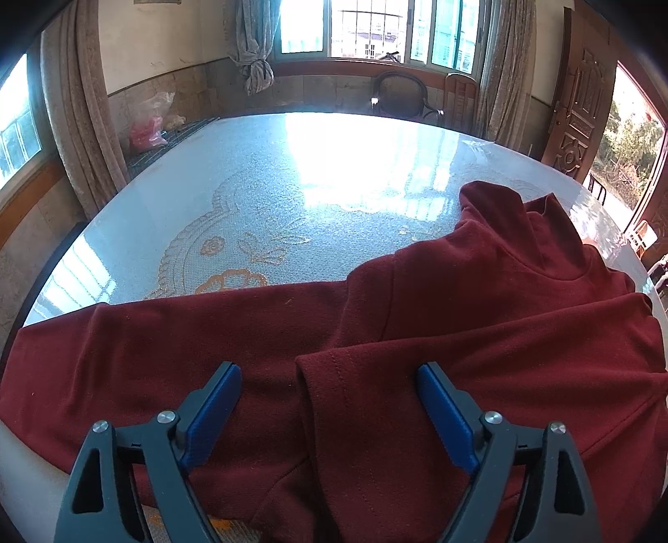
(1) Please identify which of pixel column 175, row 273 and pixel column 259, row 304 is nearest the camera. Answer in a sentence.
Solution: From the camera's viewpoint, the closer of pixel column 175, row 273 and pixel column 259, row 304 is pixel column 259, row 304.
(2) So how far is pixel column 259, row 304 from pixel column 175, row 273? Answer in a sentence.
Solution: The real-world distance between pixel column 259, row 304 and pixel column 175, row 273 is approximately 9.3 centimeters.
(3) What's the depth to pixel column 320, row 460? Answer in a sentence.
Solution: The z-distance from the camera to pixel column 320, row 460 is 9.4 centimeters.
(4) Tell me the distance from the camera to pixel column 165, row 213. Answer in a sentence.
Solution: The estimated depth of pixel column 165, row 213 from the camera is 23.9 centimeters.
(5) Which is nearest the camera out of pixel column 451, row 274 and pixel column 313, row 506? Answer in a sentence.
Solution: Looking at pixel column 451, row 274 and pixel column 313, row 506, the camera sits closer to pixel column 313, row 506.
